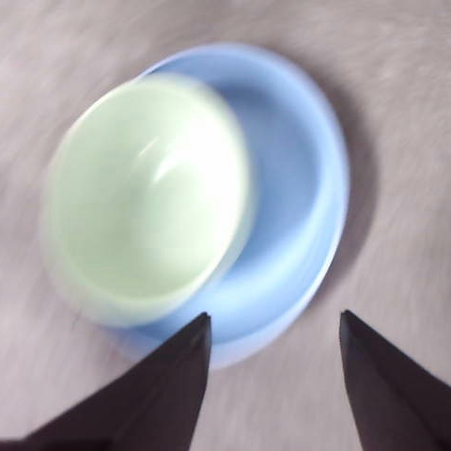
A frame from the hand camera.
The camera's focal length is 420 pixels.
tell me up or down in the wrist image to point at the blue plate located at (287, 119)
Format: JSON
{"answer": "up"}
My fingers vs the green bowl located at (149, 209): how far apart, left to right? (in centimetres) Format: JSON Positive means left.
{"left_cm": 8.7}
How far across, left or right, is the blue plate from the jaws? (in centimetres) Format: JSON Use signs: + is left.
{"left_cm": -0.8}
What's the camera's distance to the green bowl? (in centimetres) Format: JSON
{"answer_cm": 29.5}
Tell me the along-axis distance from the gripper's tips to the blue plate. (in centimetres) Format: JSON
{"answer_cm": 16.4}
